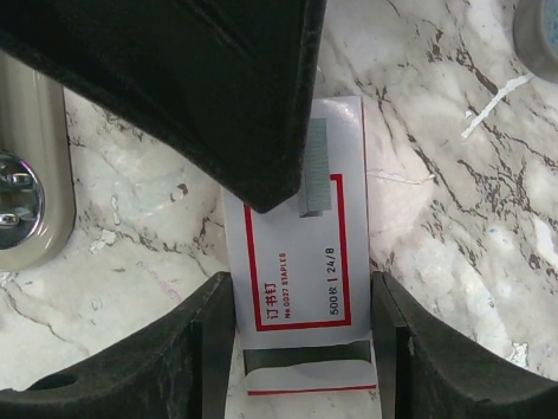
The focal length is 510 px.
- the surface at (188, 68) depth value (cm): 9
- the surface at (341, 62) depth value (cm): 14
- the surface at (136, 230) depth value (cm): 15
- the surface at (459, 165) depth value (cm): 15
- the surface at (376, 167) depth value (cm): 15
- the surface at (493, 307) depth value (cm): 15
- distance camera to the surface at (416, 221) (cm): 15
